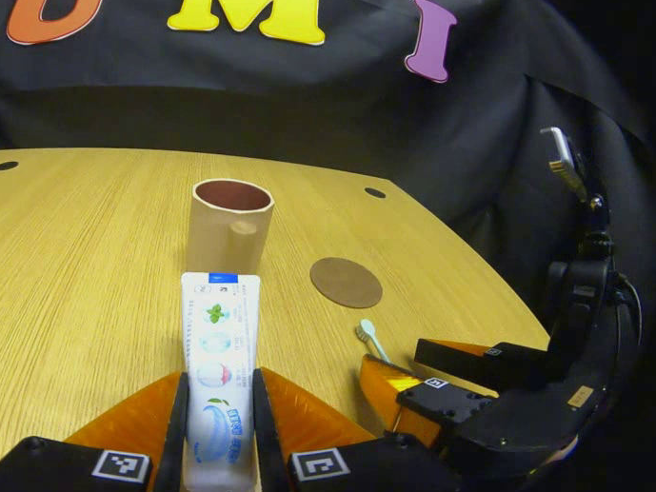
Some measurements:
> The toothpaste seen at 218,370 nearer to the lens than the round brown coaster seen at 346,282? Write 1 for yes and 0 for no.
1
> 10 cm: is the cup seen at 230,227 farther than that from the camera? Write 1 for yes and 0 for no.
1
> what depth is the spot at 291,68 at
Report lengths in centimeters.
55.9 cm
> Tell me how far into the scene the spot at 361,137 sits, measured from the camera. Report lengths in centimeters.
71.2 cm
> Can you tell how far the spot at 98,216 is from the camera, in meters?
0.305 m
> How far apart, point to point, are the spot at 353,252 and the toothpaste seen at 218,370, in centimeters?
31.6 cm
